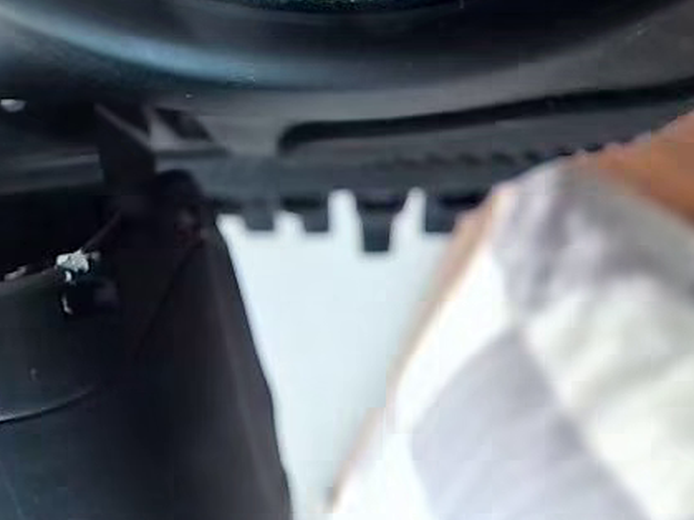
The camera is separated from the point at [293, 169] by 7.2 cm.
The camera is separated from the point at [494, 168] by 7.4 cm.
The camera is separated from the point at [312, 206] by 8.5 cm.
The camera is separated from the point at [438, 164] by 7.4 cm.
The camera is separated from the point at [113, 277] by 5.1 cm.
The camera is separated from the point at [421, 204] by 9.2 cm.
